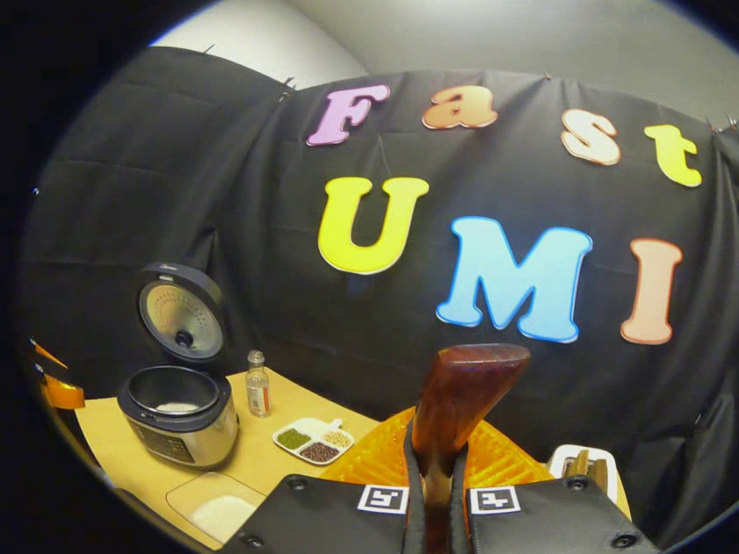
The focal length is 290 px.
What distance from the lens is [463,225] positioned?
26.36 inches

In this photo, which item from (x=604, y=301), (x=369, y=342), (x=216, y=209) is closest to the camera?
(x=604, y=301)

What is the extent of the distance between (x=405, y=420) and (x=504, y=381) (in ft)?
0.218

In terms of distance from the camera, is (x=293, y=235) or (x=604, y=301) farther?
(x=293, y=235)

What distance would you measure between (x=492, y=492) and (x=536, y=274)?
0.646 metres

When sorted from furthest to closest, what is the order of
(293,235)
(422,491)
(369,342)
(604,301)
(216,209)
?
(216,209)
(293,235)
(369,342)
(604,301)
(422,491)

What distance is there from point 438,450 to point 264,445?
0.599m

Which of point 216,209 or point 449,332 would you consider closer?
point 449,332

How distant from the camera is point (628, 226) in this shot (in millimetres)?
485

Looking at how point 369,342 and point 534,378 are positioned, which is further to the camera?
point 369,342

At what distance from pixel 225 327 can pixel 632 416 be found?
1.001 metres

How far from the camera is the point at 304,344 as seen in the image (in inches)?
33.77

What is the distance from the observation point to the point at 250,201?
1013 mm

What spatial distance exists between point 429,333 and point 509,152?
23.74 inches

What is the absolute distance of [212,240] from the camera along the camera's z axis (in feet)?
3.406

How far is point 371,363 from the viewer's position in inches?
29.50

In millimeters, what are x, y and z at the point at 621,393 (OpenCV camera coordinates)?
(621, 344, 439)

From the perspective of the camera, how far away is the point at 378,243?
75.4 cm

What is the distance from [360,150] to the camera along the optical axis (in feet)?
2.735

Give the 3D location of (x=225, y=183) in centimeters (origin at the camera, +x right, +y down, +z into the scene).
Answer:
(-65.0, -45.0, 104.6)

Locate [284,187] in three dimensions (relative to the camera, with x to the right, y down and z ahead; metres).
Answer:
(-0.329, -0.368, 0.962)

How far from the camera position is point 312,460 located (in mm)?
452

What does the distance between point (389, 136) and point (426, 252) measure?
455 millimetres
